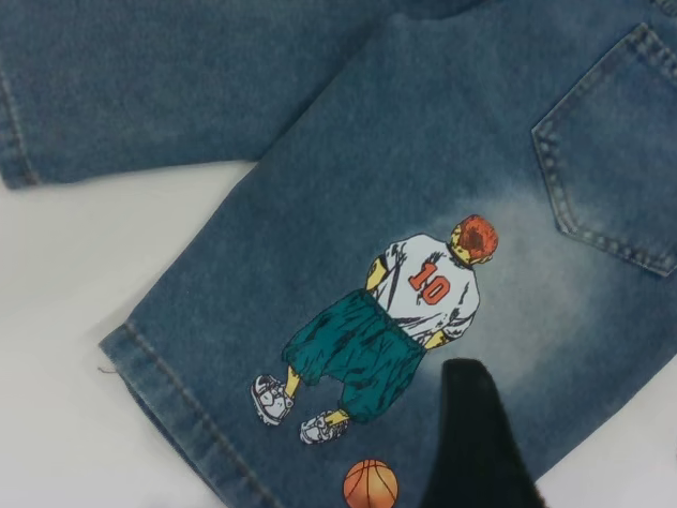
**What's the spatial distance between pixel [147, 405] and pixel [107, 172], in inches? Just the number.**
5.0

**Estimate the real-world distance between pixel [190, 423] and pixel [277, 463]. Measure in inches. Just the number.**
1.9

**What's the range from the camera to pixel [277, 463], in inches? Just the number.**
13.2

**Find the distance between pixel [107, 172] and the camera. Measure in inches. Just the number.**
14.0

